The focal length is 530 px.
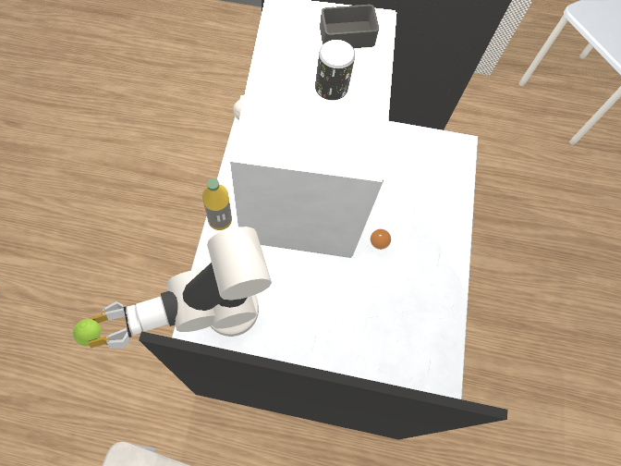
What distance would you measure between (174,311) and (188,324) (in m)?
0.045

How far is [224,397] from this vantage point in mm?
1842

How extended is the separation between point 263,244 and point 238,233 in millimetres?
399

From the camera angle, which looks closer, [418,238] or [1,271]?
[418,238]

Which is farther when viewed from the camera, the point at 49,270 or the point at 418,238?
the point at 49,270

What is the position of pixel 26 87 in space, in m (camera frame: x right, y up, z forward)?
(-1.385, 0.711, 2.484)

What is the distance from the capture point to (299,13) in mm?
1260

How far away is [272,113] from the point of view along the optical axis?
1140mm

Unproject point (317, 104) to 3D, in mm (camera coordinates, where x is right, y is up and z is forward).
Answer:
(15, 278, 1156)

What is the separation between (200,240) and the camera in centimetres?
147.2

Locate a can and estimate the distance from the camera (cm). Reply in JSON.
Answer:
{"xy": [334, 69], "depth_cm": 107.0}

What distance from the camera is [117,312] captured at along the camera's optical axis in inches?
49.28

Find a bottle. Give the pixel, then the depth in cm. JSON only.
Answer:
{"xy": [217, 205], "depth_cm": 135.3}

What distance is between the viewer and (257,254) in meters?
1.079

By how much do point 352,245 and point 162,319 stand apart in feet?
1.710

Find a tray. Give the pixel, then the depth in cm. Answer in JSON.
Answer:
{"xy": [350, 23], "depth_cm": 125.2}

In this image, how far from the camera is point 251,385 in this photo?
1.397 metres

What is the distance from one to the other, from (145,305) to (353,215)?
0.535 meters

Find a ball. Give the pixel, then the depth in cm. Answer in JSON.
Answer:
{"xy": [381, 239], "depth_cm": 145.5}

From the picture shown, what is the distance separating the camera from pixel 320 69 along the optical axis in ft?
3.597

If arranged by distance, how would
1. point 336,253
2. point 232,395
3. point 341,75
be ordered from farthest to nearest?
point 232,395
point 336,253
point 341,75
